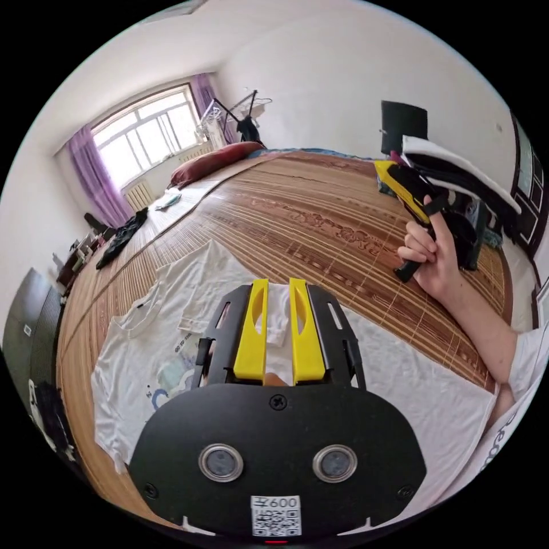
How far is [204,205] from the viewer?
1.968 feet

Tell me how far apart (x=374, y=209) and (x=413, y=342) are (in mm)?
314

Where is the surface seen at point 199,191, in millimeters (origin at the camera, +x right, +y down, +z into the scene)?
(-402, -468, 715)

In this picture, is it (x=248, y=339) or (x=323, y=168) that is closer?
(x=248, y=339)

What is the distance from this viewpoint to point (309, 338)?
7.8 cm

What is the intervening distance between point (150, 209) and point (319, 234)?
4.537 ft

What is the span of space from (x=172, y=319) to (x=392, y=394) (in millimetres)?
438

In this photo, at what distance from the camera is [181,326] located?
0.301 metres

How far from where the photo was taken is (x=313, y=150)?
80.3cm

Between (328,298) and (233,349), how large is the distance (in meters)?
0.065

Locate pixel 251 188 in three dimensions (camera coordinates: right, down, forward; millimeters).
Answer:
(-93, -343, 541)

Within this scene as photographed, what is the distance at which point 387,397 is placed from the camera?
16.2 centimetres

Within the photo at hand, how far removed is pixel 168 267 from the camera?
0.412 meters

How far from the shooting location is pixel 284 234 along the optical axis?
373 millimetres

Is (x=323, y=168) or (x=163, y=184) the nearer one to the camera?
(x=323, y=168)

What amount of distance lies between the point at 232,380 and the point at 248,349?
0.017 metres

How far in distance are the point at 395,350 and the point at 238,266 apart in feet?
1.139

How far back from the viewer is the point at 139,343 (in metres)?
0.289

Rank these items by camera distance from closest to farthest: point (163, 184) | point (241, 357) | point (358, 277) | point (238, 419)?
point (238, 419), point (241, 357), point (358, 277), point (163, 184)

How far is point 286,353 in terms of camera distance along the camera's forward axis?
23.9cm

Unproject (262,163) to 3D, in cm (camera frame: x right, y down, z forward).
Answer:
(-7.9, -63.4, 73.9)

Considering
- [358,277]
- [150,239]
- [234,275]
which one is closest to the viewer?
[358,277]

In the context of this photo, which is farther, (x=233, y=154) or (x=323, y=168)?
(x=233, y=154)
